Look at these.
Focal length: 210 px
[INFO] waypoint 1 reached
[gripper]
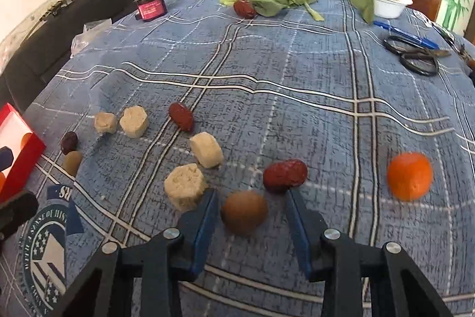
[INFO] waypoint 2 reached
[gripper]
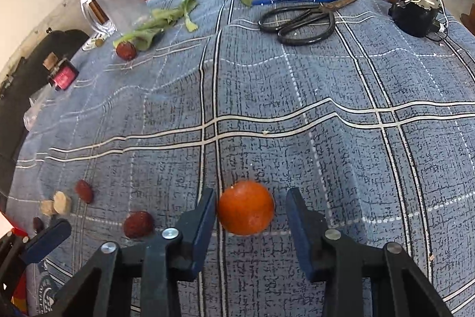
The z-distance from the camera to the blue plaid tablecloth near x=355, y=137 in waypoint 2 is 14 centimeters.
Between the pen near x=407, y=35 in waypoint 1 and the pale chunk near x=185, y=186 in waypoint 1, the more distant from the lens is the pen.
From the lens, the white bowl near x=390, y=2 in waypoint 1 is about 25 centimeters away.
